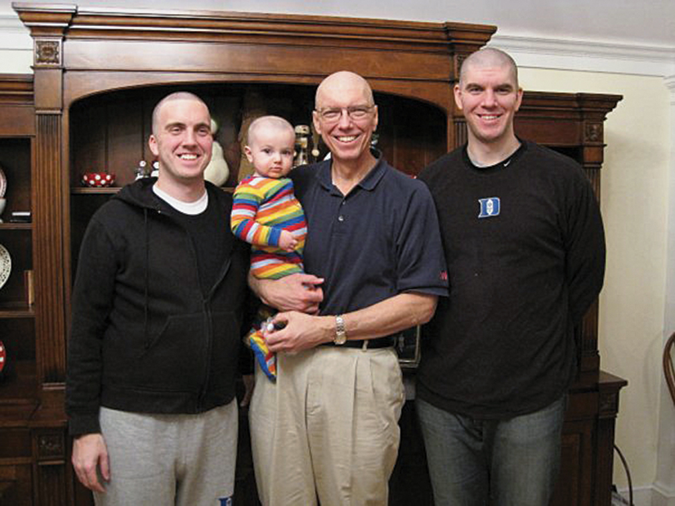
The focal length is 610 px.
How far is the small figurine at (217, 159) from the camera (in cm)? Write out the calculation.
Endpoints: (216, 121), (208, 182)
True size ≈ 24.3 cm
Size in the image = sqrt((216 - 208)^2 + (182 - 121)^2) = 62 px
Depth = focal length * true size / size in the image = 610 * 24.3 / 62 = 239.1 cm
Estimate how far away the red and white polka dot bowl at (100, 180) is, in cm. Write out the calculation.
Endpoints: (81, 179), (114, 179)
True size ≈ 12.8 cm
Size in the image = 114 - 81 = 33 px
Depth = focal length * true size / size in the image = 610 * 12.8 / 33 = 236.6 cm
